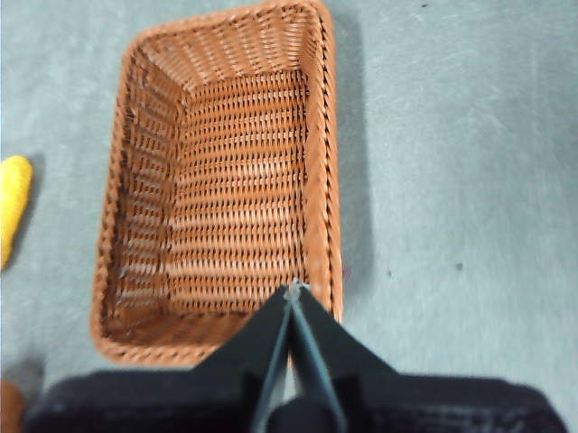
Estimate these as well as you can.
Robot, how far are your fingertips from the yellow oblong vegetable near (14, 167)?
411 mm

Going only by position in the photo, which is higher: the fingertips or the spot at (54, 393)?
the fingertips

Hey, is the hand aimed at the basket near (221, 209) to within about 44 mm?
no

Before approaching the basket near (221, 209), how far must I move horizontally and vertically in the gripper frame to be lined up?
left 66 mm / down 54 mm

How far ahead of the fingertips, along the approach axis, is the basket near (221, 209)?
225 mm

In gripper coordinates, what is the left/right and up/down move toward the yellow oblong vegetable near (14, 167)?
left 287 mm / down 33 mm

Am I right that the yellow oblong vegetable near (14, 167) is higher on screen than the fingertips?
yes

